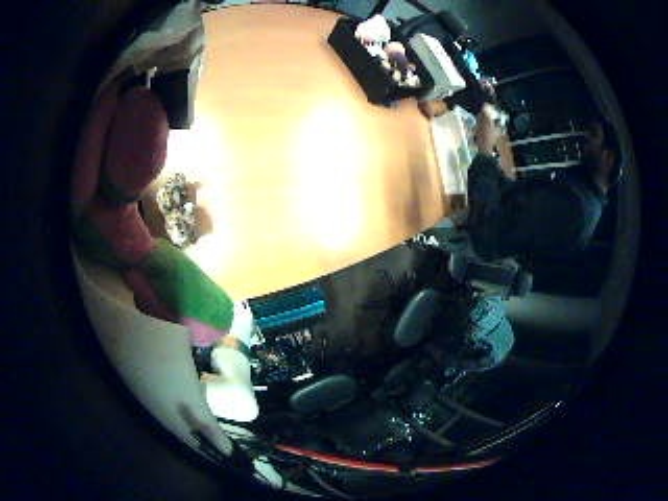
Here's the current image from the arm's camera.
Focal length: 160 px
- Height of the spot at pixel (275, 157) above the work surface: 0 inches
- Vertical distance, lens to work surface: 17 inches
